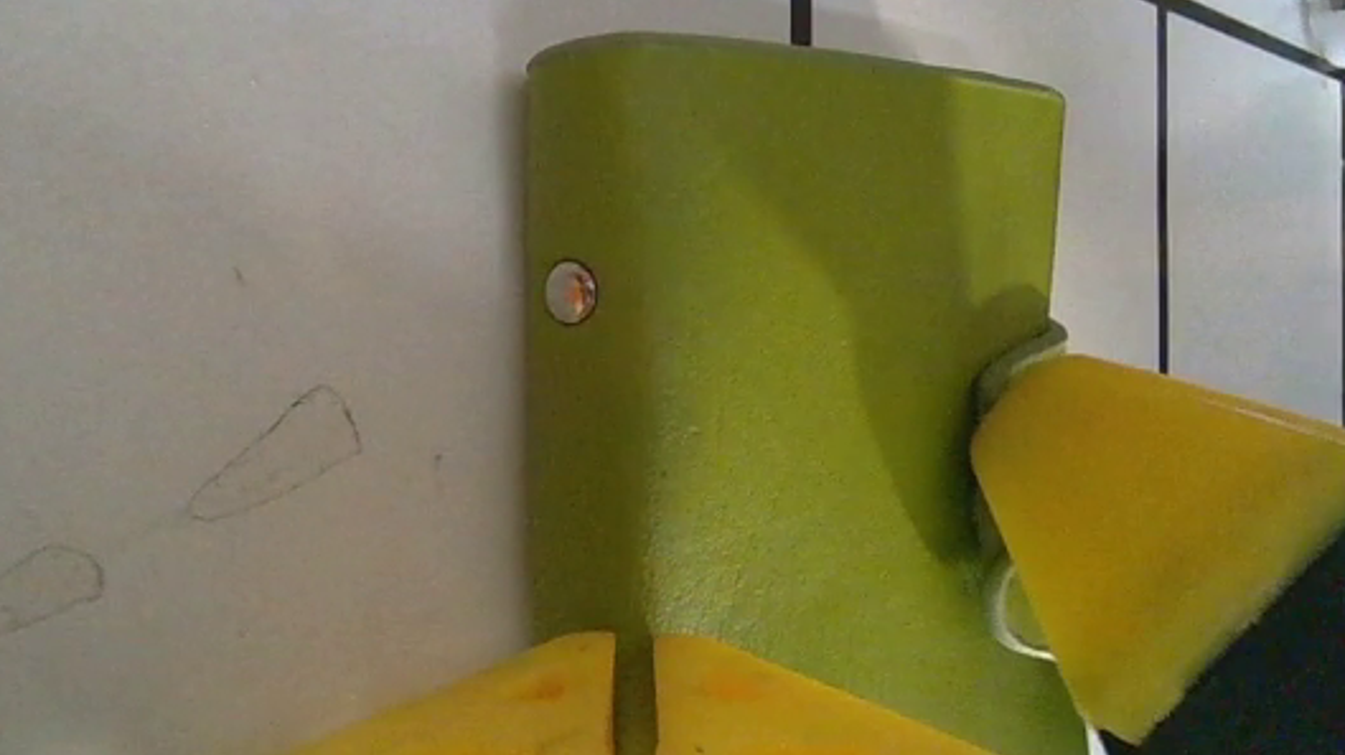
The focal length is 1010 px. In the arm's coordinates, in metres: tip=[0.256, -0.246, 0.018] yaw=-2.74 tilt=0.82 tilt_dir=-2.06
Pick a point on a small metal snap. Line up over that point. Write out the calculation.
Small metal snap: pixel (570, 296)
Going straight down, the gripper lands at: (556, 656)
Offset right in the picture: about -0.006 m
Offset up in the picture: about 0.037 m
Picture right, in the arm's axes = (cos(yaw), sin(yaw)) = (cos(-2.74), sin(-2.74)) = (-0.920, -0.391)
Picture up, in the arm's axes = (-sin(yaw), cos(yaw)) = (0.391, -0.920)
Move = offset right * picture right + offset up * picture up = -0.006 * (-0.920, -0.391) + 0.037 * (0.391, -0.920) = (0.020, -0.032) m
Goal = tip + move = (0.256, -0.246) + (0.020, -0.032) = (0.276, -0.278) m
Distance to move = sqrt(0.020^2 + (-0.032)^2) = 0.038 m
Lined up already (within 0.02 m)? 0.038 >= 0.02, so no
